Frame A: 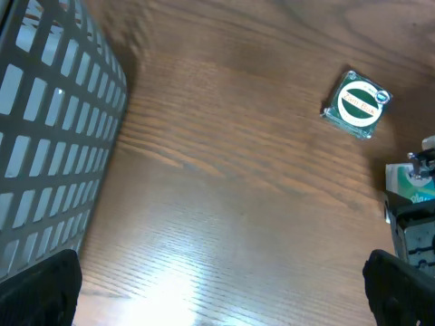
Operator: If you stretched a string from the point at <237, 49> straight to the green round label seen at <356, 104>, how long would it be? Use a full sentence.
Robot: The segment joining the point at <237, 49> and the green round label seen at <356, 104> has a length of 0.167 meters.
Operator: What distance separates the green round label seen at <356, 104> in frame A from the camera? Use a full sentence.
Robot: The image puts the green round label seen at <356, 104> in frame A at a depth of 0.358 meters.
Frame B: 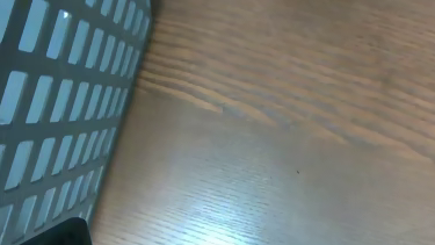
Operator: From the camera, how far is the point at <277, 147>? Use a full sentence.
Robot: The camera's distance to the point at <277, 147> comes out to 0.385 meters.
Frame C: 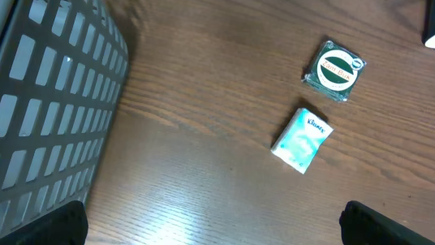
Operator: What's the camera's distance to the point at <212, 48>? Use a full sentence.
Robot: The scene depth at the point at <212, 48> is 0.388 meters.
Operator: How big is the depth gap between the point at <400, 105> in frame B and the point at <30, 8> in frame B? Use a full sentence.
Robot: The depth offset of the point at <400, 105> in frame B relative to the point at <30, 8> in frame B is 0.168 meters.
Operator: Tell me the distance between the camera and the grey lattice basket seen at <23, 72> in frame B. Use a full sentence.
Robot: As far as I can tell, the grey lattice basket seen at <23, 72> in frame B is 0.199 meters from the camera.
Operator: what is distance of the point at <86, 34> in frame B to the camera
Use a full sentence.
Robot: The point at <86, 34> in frame B lies at roughly 0.254 meters from the camera.
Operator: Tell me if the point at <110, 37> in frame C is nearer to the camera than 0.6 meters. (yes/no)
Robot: Yes
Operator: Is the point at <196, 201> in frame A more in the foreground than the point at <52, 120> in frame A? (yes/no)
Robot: No
